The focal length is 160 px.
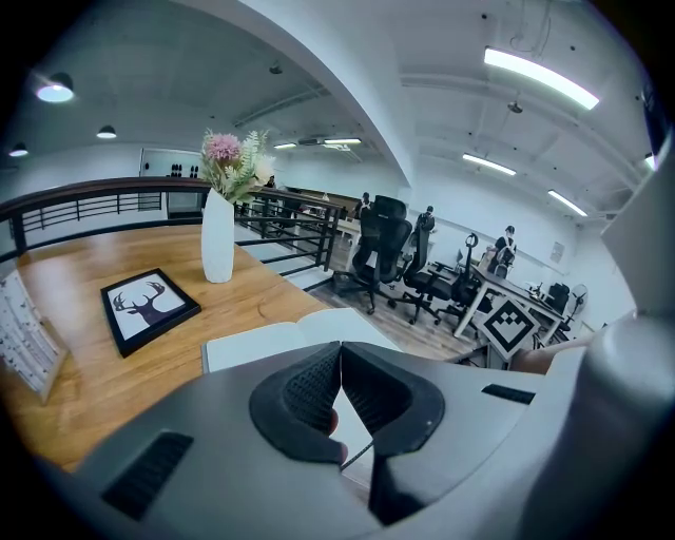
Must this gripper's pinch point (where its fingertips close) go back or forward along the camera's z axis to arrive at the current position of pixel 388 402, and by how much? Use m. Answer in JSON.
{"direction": "back", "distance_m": 0.050}

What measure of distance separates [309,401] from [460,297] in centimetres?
223.9

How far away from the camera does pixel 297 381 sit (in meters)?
0.062

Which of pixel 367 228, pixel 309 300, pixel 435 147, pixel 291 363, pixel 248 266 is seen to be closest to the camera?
pixel 291 363

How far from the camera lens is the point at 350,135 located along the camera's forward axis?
391.3 cm

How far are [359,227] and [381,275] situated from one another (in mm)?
816

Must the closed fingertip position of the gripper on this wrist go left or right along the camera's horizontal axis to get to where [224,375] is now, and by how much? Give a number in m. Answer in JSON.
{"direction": "left", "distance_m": 0.059}

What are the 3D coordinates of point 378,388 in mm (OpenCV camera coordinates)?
(20, 61, 67)

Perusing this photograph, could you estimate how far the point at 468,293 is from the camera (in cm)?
163.8

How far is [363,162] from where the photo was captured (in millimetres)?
4673

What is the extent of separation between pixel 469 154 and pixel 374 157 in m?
2.842

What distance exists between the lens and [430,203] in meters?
4.047

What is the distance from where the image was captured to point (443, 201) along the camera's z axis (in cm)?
387.1

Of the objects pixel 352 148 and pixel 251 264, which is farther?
pixel 352 148

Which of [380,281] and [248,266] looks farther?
[380,281]

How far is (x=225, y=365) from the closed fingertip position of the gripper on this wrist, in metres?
0.178

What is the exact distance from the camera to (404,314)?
180.5 centimetres

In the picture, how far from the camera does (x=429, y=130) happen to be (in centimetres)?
269.5

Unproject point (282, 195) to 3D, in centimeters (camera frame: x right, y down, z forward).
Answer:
(-43.9, -55.5, 115.1)

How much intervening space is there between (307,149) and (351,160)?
70.41 inches

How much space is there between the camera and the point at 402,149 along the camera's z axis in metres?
2.671

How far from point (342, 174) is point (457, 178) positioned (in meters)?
3.631

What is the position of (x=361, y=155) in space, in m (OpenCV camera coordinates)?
(0.754, -3.664, 4.621)

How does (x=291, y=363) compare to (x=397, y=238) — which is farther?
(x=397, y=238)

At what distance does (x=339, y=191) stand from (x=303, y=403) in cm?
590.7

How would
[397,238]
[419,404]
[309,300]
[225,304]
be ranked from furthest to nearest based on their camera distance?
[397,238], [309,300], [225,304], [419,404]

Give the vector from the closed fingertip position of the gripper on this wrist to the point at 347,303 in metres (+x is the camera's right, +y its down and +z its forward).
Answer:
(0.095, 0.358, 1.648)
